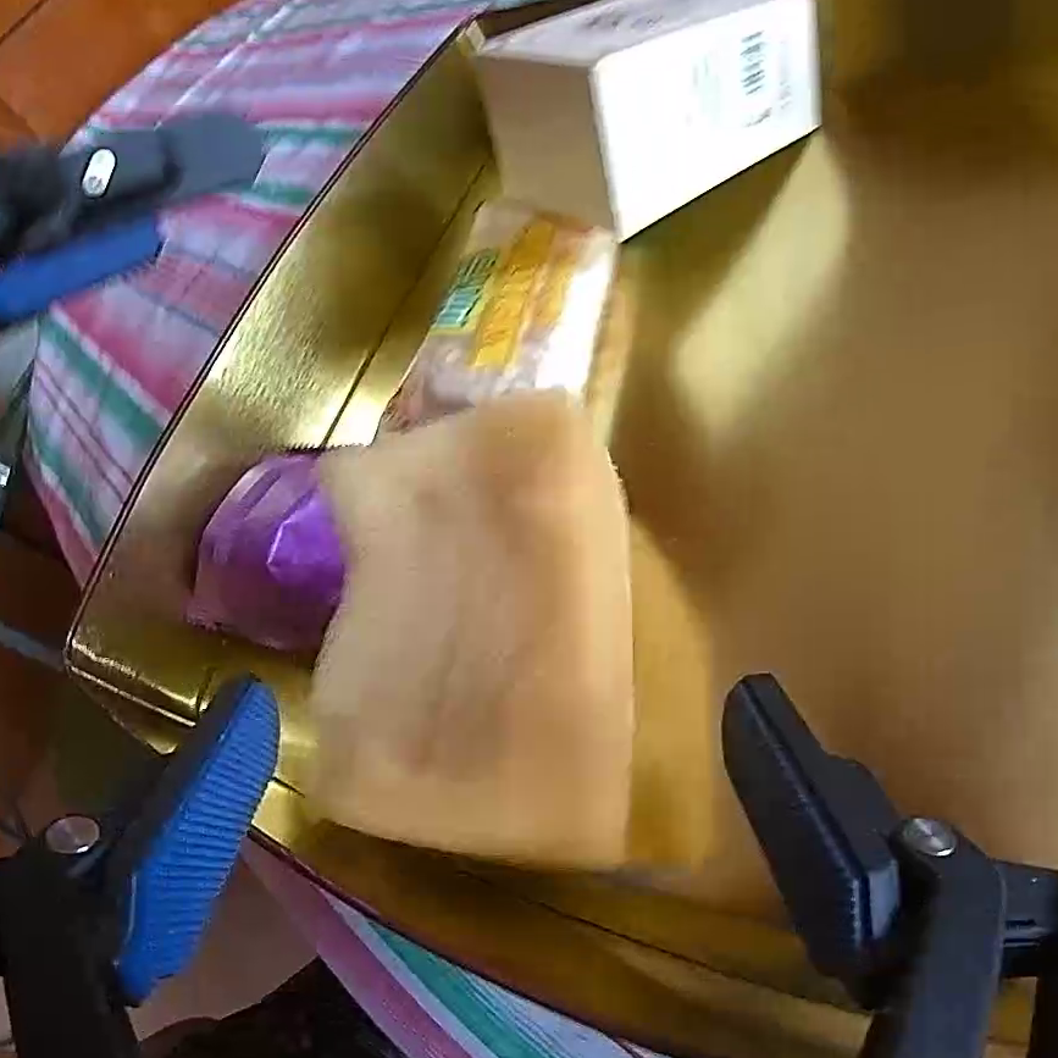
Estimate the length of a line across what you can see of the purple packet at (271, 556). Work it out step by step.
Actual size ≈ 5.2 cm
Edges: (257, 643), (289, 453)
Size in pixels = √((289 - 257)² + (643 - 453)²) = 193 px
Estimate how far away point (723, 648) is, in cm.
15.4
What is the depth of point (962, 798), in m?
0.115
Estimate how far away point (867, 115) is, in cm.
21.3
